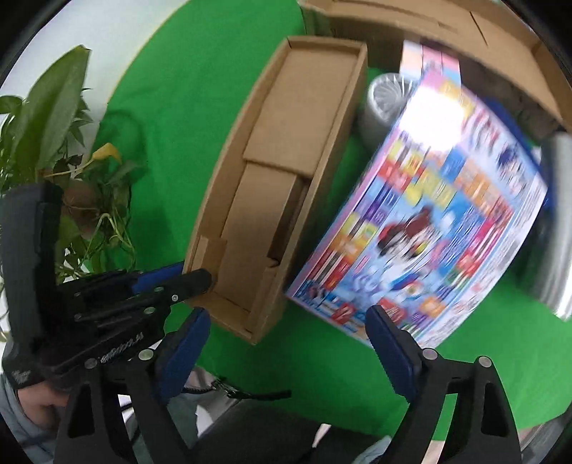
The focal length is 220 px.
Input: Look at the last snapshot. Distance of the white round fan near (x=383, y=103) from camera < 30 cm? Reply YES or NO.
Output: YES
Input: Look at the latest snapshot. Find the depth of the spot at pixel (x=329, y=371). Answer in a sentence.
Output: From the lens, the spot at pixel (x=329, y=371) is about 18.0 cm away.
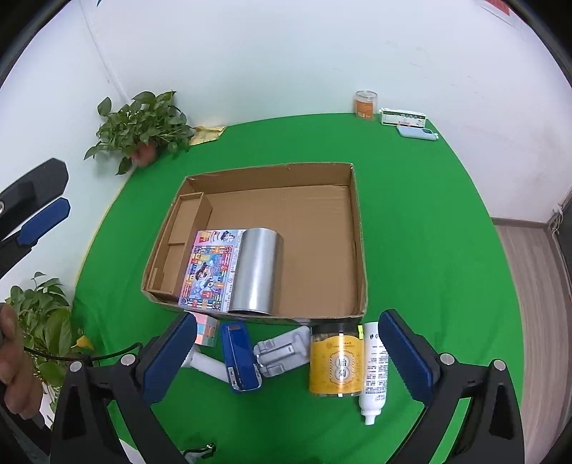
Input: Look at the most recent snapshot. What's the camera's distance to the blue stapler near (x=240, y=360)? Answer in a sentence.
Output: The blue stapler near (x=240, y=360) is at a depth of 29.7 cm.
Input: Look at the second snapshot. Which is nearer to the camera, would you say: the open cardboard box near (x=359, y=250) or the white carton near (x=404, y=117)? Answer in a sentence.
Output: Between the open cardboard box near (x=359, y=250) and the white carton near (x=404, y=117), the one that comes first in depth is the open cardboard box.
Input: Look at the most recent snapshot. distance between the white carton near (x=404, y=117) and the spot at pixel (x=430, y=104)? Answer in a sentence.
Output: The estimated distance from the spot at pixel (x=430, y=104) to the white carton near (x=404, y=117) is 19.6 cm.
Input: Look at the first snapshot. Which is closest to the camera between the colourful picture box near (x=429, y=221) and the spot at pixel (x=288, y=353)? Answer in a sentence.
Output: Comparing the colourful picture box near (x=429, y=221) with the spot at pixel (x=288, y=353), the nearer to the camera is the colourful picture box near (x=429, y=221).
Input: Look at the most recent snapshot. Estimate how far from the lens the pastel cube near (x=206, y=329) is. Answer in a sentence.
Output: The distance between the lens and the pastel cube near (x=206, y=329) is 34.7 cm.
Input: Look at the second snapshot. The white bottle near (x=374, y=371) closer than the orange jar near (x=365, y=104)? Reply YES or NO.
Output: YES
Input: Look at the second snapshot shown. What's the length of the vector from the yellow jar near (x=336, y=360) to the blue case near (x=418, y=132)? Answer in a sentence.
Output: distance from the yellow jar near (x=336, y=360) to the blue case near (x=418, y=132) is roughly 74.2 cm
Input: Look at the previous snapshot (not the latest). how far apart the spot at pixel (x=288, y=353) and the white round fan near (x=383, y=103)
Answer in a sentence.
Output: The vector from the spot at pixel (x=288, y=353) to the white round fan near (x=383, y=103) has a length of 22.0 cm.
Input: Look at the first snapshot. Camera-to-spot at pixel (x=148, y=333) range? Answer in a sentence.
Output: The depth of the spot at pixel (x=148, y=333) is 11.3 cm.
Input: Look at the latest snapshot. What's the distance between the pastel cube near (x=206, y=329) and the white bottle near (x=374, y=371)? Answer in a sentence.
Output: From the pastel cube near (x=206, y=329) to the white bottle near (x=374, y=371) it is 28.3 cm.
